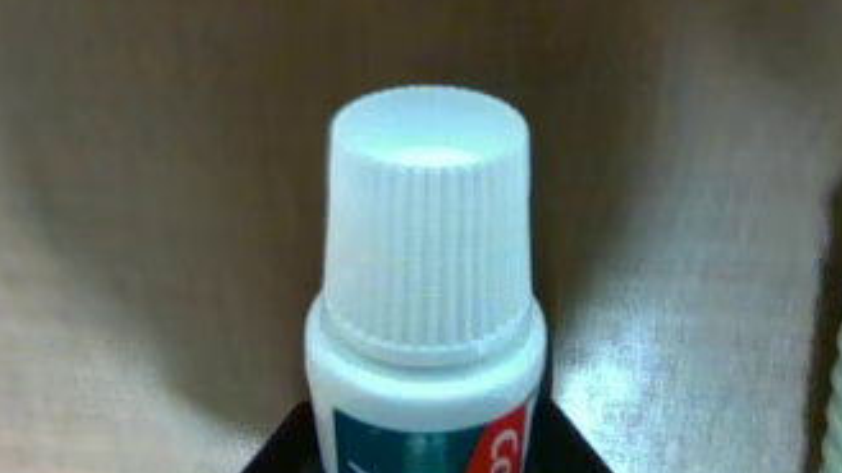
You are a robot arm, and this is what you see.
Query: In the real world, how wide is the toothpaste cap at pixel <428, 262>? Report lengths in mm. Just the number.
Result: 17
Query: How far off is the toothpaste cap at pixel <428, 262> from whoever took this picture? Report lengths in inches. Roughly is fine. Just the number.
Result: 3
